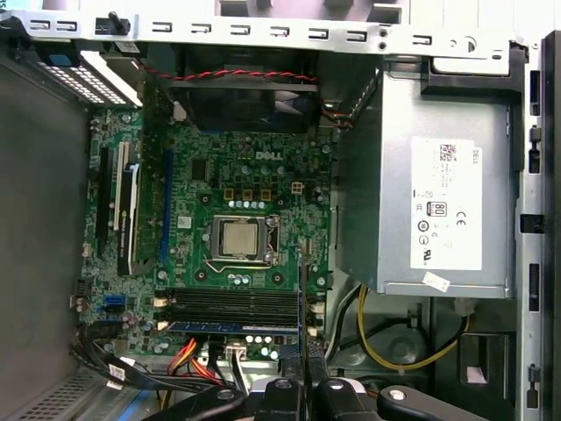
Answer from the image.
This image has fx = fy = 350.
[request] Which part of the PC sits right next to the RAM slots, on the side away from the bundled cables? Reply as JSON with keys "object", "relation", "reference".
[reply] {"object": "cpu socket", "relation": "next to", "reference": "ram slots"}
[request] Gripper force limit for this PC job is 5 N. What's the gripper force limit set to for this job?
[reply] The gripper force limit is 5 N.
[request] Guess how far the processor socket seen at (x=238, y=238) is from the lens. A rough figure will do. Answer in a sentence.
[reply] Looking through the camera, the processor socket seen at (x=238, y=238) is about 339 mm away.
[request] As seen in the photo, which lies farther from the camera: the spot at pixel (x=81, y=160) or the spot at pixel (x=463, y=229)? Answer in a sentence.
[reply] For the spot at pixel (x=81, y=160) versus the spot at pixel (x=463, y=229), the deeper object is the spot at pixel (x=81, y=160).
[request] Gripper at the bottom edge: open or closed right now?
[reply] Looks closed
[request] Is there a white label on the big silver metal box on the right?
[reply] Yes, there is
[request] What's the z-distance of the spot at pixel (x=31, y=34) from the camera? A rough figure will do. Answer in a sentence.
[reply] The estimated depth of the spot at pixel (x=31, y=34) from the camera is 197 mm.
